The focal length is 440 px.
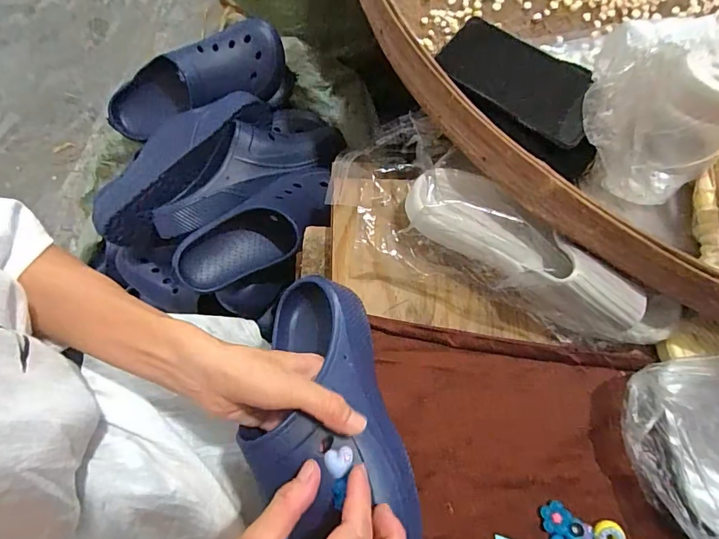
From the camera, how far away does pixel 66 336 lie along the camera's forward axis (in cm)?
32.7

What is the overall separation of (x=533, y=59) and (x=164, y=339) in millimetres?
427

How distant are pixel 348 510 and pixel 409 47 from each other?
37.3 centimetres

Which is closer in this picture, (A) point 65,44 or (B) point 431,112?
(B) point 431,112

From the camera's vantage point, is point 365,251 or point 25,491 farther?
point 365,251

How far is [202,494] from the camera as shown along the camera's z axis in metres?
0.406

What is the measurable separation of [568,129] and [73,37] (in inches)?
68.07

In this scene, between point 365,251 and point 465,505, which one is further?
point 365,251

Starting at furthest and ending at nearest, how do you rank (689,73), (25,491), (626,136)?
(626,136), (689,73), (25,491)

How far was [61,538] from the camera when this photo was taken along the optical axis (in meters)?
0.290

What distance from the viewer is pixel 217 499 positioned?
1.360 feet

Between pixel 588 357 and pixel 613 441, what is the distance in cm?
7.6

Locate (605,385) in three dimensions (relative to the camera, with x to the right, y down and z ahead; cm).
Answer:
(23.5, 11.1, 41.7)

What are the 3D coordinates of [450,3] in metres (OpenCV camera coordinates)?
(0.109, -0.316, 0.522)

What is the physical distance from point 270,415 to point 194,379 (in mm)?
63

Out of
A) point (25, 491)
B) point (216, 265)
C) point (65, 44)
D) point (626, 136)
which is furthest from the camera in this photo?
point (65, 44)

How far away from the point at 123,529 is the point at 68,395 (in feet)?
0.435

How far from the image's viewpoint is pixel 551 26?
51.8cm

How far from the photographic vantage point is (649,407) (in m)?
0.361

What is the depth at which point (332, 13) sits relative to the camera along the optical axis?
959 millimetres

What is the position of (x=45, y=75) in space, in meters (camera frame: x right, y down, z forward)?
(-1.027, -0.637, 1.439)

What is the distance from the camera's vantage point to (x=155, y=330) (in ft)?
1.012

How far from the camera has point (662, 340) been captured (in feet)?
1.299
